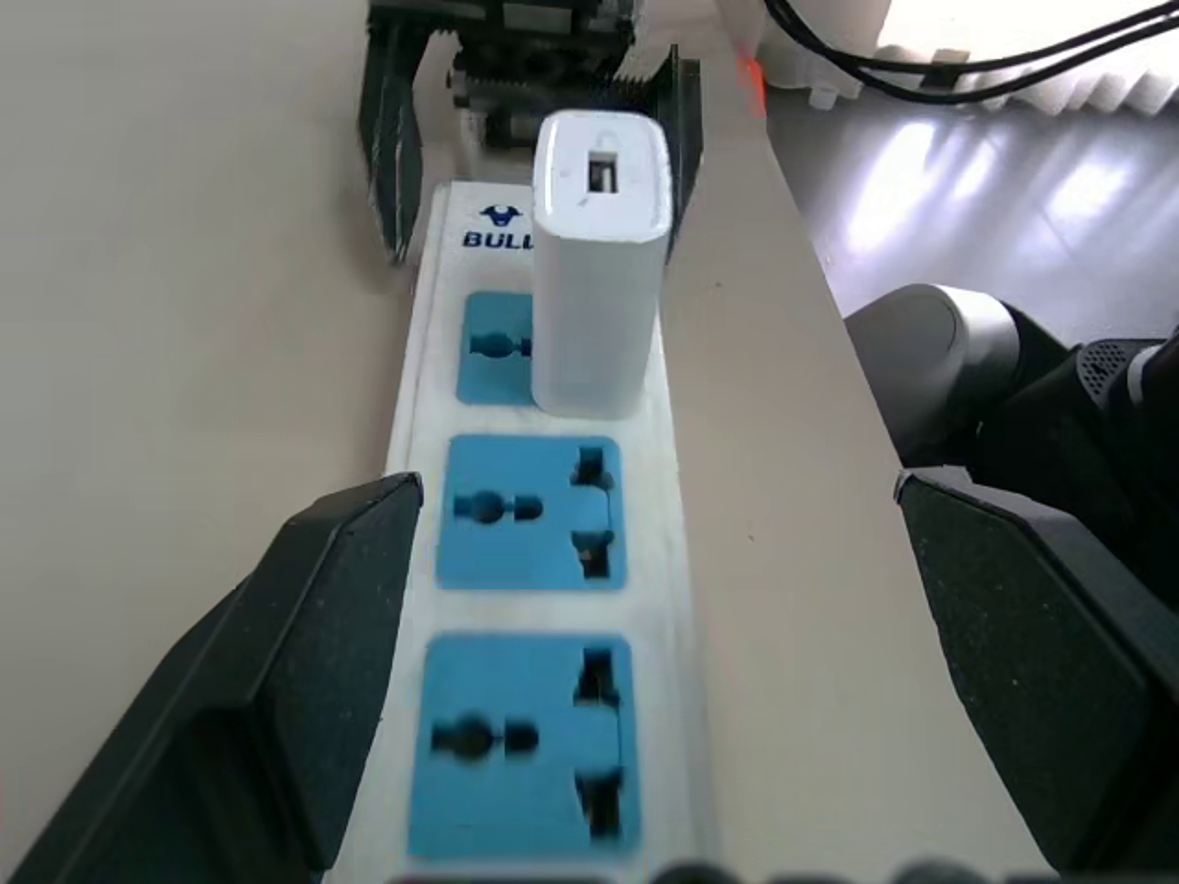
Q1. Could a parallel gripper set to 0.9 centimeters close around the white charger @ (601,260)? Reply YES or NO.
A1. NO

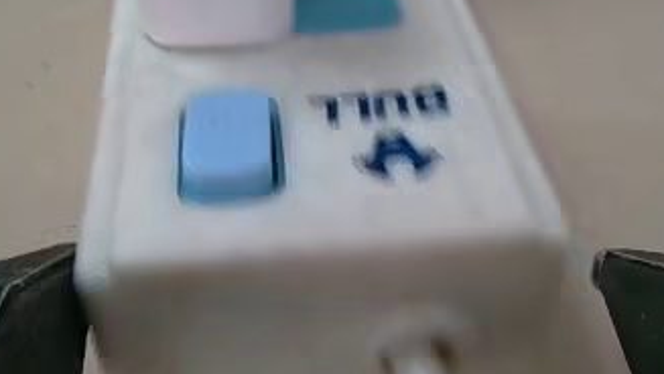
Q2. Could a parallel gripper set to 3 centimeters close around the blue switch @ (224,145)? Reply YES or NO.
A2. YES

